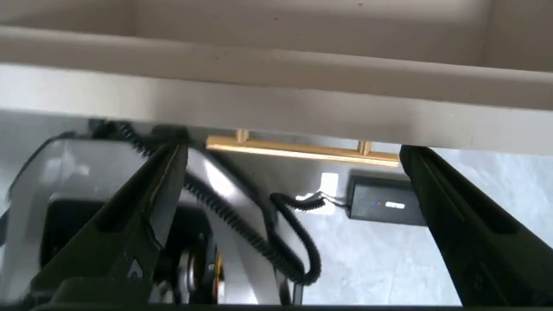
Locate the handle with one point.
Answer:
(302, 151)

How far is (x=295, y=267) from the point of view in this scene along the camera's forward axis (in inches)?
19.41

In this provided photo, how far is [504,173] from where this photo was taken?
0.659m

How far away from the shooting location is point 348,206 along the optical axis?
730 millimetres

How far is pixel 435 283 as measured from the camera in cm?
81.4

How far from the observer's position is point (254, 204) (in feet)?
1.489

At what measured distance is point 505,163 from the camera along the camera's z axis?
2.144ft

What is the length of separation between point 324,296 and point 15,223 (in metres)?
0.753

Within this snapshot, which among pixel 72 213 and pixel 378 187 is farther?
pixel 378 187

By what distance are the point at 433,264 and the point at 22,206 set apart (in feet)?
3.098

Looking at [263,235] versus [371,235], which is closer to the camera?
[263,235]

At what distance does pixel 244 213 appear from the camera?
17.82 inches

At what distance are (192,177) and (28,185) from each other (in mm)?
257

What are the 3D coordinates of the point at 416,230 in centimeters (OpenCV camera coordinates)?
(38.1, 20.5, 76.1)

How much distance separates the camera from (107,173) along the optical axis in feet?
1.431

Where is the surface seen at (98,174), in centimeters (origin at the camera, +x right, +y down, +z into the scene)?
(-27.4, 3.1, 43.8)

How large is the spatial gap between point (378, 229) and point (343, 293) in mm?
235
